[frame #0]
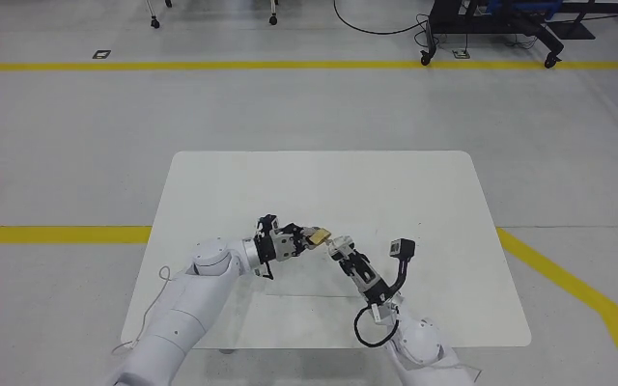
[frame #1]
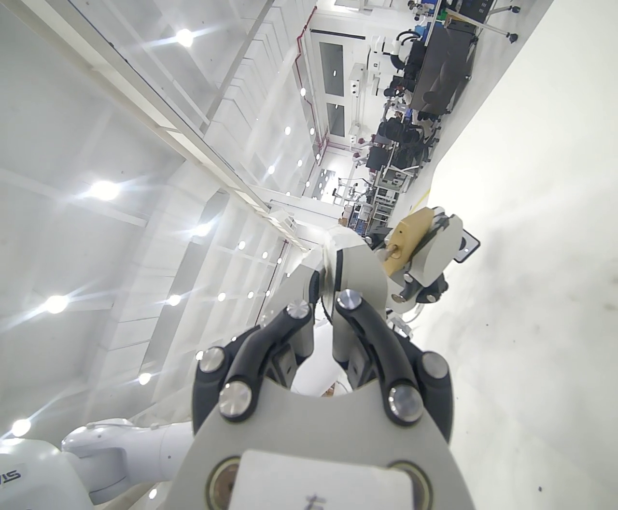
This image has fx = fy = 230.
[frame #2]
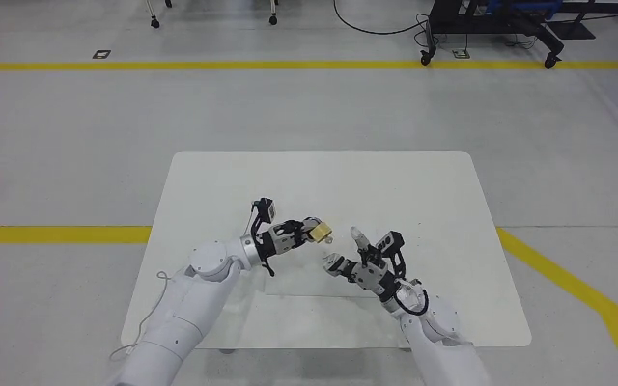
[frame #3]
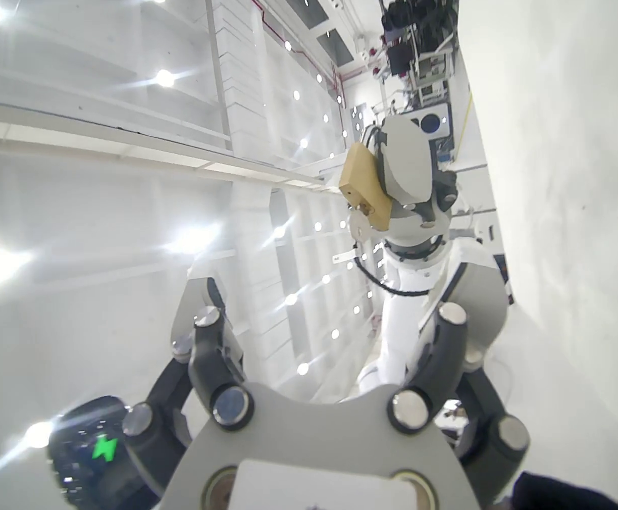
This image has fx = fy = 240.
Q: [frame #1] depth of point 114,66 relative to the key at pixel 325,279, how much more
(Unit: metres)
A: ~1.87 m
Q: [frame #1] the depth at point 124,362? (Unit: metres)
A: ~3.25 m
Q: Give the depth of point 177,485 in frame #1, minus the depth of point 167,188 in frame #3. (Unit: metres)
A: -3.03 m
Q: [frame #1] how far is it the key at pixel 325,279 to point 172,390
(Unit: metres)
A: ~5.87 m
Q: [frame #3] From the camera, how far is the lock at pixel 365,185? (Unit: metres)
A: ~0.14 m
